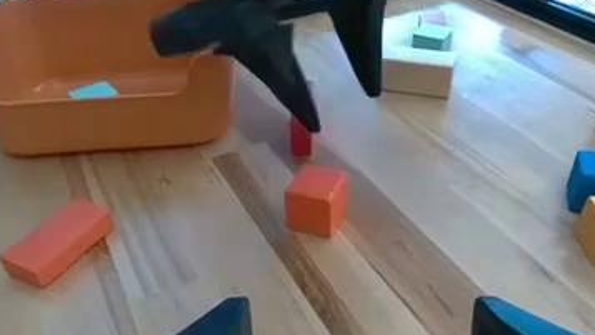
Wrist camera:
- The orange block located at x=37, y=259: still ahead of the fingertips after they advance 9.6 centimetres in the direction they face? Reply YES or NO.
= YES.
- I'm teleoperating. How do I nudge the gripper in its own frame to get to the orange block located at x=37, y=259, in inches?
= left: 7, then down: 3, then forward: 7
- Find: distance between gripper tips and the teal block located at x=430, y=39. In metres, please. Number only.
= 0.43
